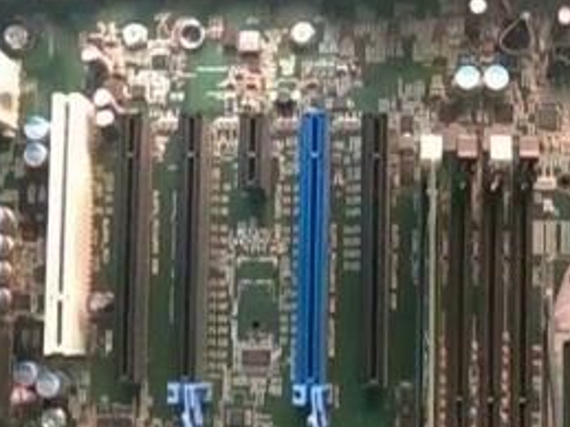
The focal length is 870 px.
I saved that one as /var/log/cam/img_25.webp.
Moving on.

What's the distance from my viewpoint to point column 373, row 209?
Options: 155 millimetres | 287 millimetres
287 millimetres
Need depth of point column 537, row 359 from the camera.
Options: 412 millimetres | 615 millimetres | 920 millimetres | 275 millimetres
275 millimetres
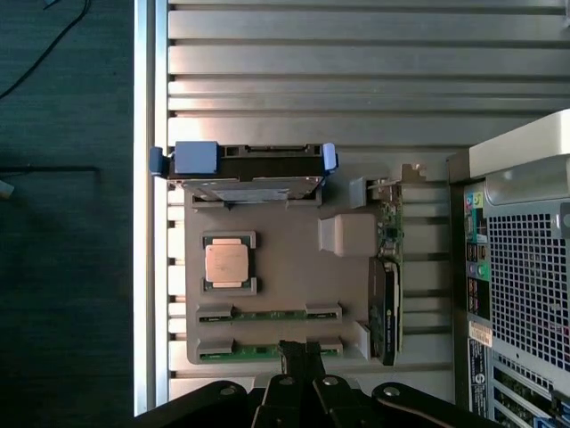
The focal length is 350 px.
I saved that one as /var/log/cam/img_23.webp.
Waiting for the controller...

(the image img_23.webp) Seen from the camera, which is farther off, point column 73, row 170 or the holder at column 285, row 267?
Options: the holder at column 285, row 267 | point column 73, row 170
point column 73, row 170
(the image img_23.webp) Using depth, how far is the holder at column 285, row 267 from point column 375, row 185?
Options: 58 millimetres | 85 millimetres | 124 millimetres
124 millimetres
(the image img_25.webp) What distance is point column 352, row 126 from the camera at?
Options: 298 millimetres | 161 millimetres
298 millimetres
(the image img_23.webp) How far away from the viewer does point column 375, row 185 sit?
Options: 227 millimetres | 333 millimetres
333 millimetres
